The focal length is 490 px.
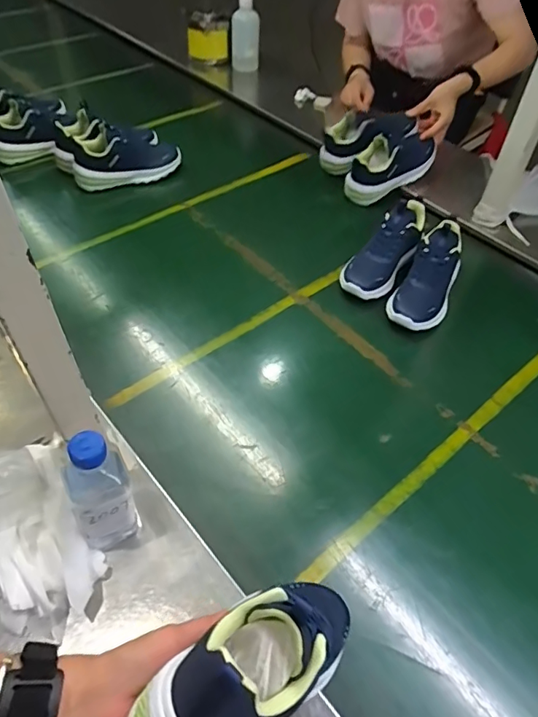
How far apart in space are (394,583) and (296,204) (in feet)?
2.39

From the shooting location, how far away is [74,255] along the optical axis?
88.0 centimetres

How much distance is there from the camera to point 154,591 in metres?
0.52

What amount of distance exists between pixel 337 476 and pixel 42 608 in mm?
360

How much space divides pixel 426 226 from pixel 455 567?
559 mm

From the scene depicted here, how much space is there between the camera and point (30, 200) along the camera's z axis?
0.99 m

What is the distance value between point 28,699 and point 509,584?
1.615ft

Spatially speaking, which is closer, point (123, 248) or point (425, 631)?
point (425, 631)

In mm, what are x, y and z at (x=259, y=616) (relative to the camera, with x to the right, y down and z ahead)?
(-6, 175, 334)

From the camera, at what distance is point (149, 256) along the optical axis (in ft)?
2.92

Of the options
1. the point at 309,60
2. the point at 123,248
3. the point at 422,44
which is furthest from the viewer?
the point at 309,60

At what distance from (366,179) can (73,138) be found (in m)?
0.58

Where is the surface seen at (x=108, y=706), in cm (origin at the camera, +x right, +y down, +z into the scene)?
(-10.6, 23.1, 32.7)

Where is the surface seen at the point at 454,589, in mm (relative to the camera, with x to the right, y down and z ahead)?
(209, 260, 554)

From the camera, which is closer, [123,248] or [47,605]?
[47,605]

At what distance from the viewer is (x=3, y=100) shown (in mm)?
964

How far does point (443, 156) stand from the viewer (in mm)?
1048

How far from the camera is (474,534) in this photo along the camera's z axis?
0.59 meters

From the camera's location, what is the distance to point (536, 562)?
22.39 inches

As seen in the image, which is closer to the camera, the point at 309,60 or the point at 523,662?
the point at 523,662

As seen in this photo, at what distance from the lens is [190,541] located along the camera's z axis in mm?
543

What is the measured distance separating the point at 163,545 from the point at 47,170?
0.88 meters

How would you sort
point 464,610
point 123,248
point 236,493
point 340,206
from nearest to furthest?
point 464,610 → point 236,493 → point 123,248 → point 340,206
